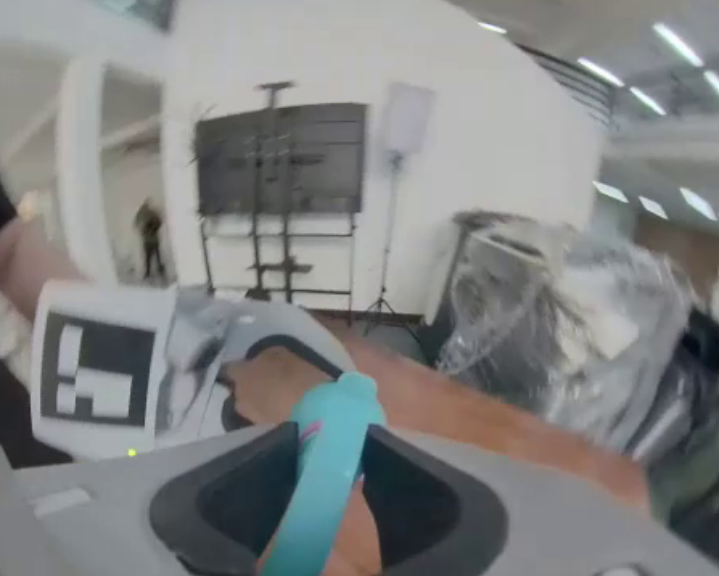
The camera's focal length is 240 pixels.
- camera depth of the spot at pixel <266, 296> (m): 1.66
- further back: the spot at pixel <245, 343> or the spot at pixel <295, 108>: spot at pixel <295, 108>
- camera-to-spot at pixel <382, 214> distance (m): 1.59
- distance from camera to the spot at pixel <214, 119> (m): 1.22
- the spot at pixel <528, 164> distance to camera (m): 1.54
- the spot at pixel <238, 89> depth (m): 1.26
